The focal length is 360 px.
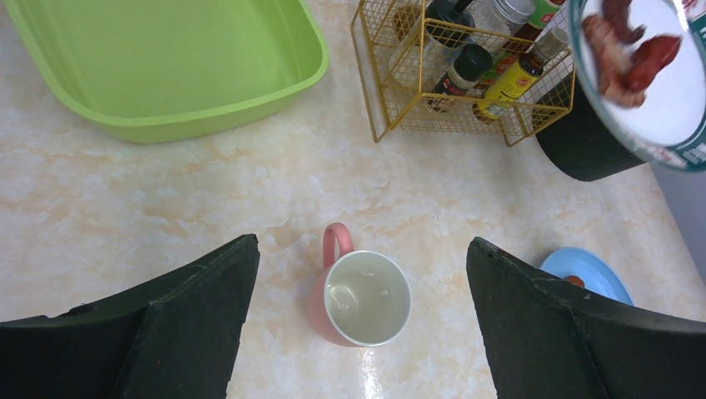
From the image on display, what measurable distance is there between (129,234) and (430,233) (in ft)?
1.136

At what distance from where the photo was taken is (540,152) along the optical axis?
63.0cm

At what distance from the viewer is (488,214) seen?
53.1 cm

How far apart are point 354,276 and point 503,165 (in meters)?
0.347

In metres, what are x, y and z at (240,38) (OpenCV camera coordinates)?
(-0.158, -0.214, 0.475)

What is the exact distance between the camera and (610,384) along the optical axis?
0.206 feet

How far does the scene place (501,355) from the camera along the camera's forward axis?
4.35 inches

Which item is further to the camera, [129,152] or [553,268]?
[553,268]

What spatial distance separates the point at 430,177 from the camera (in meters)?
0.516

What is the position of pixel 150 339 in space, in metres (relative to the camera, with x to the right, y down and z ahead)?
(-0.044, 0.030, 0.075)

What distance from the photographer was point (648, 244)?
2.130 feet

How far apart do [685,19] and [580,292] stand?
0.376 m

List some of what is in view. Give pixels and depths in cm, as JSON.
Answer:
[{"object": "mug", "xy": [365, 298], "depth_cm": 37.4}]

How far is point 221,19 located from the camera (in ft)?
1.559

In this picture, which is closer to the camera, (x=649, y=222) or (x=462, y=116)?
(x=462, y=116)

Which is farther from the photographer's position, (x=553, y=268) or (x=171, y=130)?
(x=553, y=268)

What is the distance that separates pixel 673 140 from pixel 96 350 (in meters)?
0.380

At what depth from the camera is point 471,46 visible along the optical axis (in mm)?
426
